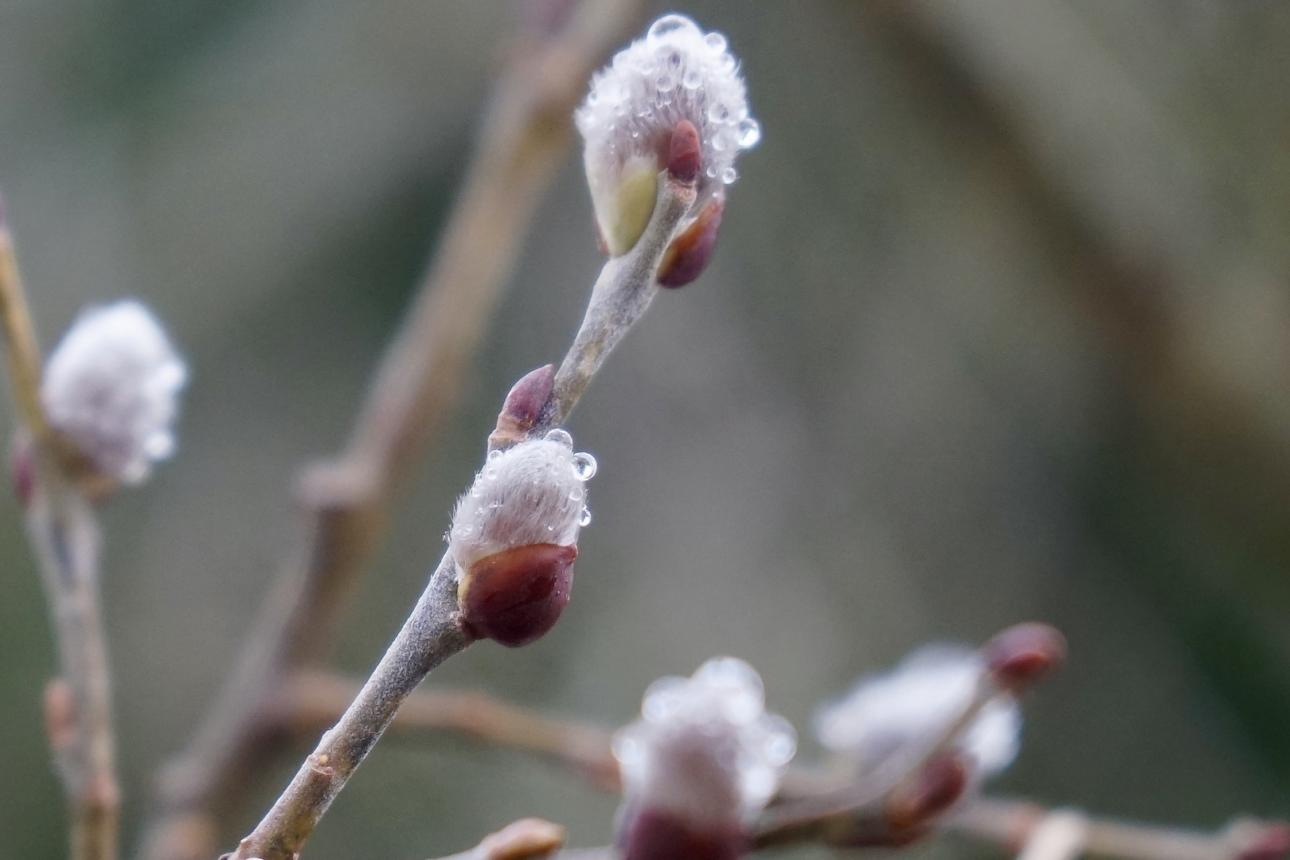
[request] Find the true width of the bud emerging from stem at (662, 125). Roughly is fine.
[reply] About 1 centimetre.
